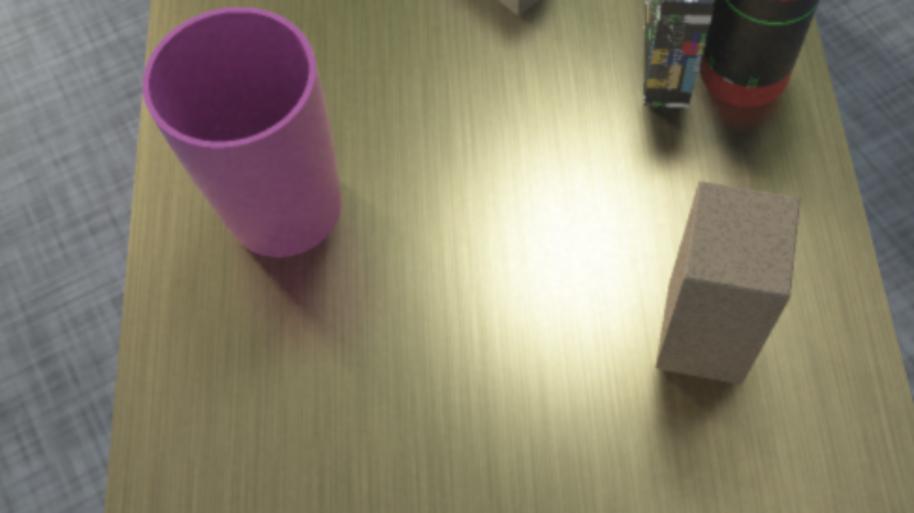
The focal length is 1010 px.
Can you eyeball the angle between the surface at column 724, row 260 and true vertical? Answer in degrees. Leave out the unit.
90

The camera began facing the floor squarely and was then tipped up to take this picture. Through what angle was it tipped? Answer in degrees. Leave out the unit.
28

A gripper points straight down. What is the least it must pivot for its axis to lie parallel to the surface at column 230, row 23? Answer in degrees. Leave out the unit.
1

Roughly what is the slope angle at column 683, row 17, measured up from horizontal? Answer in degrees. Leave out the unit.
90

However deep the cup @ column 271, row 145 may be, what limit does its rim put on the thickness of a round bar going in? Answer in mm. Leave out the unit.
60

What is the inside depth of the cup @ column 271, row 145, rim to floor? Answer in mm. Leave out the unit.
89

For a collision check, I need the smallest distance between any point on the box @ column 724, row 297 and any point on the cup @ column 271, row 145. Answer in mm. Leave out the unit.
147

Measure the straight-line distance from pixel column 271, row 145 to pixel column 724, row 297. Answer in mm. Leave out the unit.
175

